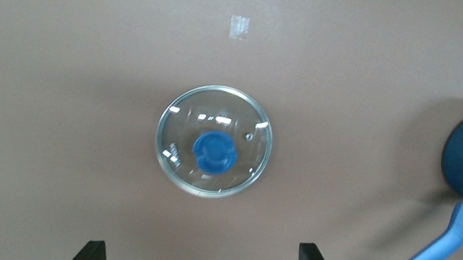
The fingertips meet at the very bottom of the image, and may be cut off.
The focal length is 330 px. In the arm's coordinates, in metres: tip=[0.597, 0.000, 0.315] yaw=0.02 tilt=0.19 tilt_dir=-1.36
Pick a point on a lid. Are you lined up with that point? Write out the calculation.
Lid: pixel (215, 132)
Spot straight below the gripper: (208, 107)
Offset right in the picture ≈ 0.009 m
Offset up in the picture ≈ -0.024 m
Picture right, in the arm's axes = (cos(yaw), sin(yaw)) = (cos(0.02), sin(0.02)) = (1.000, 0.020)
Picture up, in the arm's axes = (-sin(yaw), cos(yaw)) = (-0.020, 1.000)
Move = offset right · picture right + offset up · picture up = 0.009 · (1.000, 0.020) + (-0.024) · (-0.020, 1.000) = (0.009, -0.024) m
New position = tip + move = (0.597, 0.000) + (0.009, -0.024) = (0.606, -0.024) m
Distance to move = √(0.009² + (-0.024)²) = 0.026 m
Lined up (within 0.02 m)? 0.026 ≥ 0.02, so no
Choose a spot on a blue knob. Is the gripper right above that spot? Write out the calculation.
Blue knob: pixel (215, 151)
Spot straight below the gripper: (208, 107)
Offset right in the picture ≈ 0.008 m
Offset up in the picture ≈ -0.047 m
Picture right, in the arm's axes = (cos(yaw), sin(yaw)) = (cos(0.02), sin(0.02)) = (1.000, 0.020)
Picture up, in the arm's axes = (-sin(yaw), cos(yaw)) = (-0.020, 1.000)
Move = offset right · picture right + offset up · picture up = 0.008 · (1.000, 0.020) + (-0.047) · (-0.020, 1.000) = (0.009, -0.047) m
New position = tip + move = (0.597, 0.000) + (0.009, -0.047) = (0.606, -0.047) m
Distance to move = √(0.009² + (-0.047)²) = 0.048 m
Lined up (within 0.02 m)? 0.048 ≥ 0.02, so no
